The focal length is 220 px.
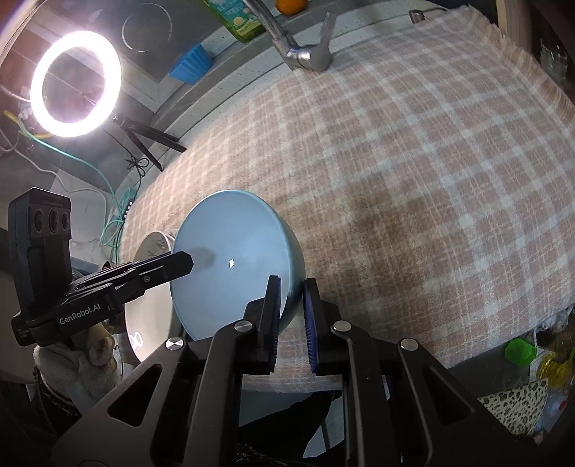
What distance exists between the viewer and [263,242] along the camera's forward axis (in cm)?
14.3

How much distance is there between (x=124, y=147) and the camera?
1.629 ft

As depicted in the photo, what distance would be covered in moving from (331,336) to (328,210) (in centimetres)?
13.8

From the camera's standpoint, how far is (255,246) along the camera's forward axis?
0.482 feet

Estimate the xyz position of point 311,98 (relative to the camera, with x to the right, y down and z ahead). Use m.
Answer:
(0.030, -0.170, 0.255)

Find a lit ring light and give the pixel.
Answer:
[75, 84]

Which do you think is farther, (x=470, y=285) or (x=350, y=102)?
(x=350, y=102)

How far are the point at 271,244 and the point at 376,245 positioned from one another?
8.5cm

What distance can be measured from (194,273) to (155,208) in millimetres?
303

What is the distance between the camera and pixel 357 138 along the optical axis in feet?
0.667

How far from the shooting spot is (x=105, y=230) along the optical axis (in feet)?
1.655

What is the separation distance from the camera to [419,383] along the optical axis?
0.044 meters

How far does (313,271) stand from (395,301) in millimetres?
74

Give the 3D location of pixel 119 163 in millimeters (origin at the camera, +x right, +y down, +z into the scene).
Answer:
(-544, -207, 539)

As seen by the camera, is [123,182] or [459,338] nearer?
[459,338]

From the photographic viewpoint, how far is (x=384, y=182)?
0.582 ft

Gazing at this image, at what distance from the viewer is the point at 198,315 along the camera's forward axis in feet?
0.471

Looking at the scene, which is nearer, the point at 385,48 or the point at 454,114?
the point at 454,114
